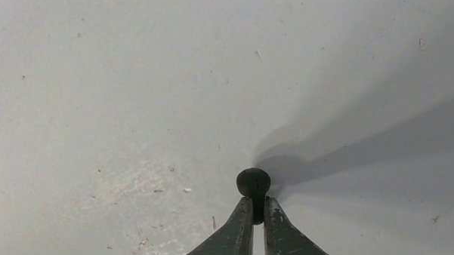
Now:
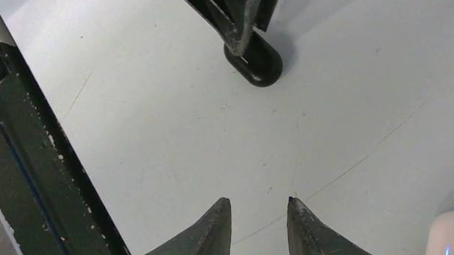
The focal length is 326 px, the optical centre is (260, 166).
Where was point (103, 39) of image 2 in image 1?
out of view
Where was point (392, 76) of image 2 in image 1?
out of view
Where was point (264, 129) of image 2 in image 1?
out of view
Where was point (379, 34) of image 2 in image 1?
[447, 187]
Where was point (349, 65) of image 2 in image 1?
[368, 233]
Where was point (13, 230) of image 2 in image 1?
out of view
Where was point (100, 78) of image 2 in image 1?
out of view
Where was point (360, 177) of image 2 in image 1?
out of view
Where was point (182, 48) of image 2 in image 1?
[70, 129]
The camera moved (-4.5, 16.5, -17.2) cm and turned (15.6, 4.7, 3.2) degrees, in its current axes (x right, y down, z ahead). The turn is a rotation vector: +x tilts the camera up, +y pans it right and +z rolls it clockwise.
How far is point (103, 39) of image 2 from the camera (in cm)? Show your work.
Same point in image 1: out of view, so can't triangulate
Depth ≈ 38.0 cm
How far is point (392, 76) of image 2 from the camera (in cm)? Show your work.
Same point in image 1: out of view, so can't triangulate
Depth ≈ 30.2 cm
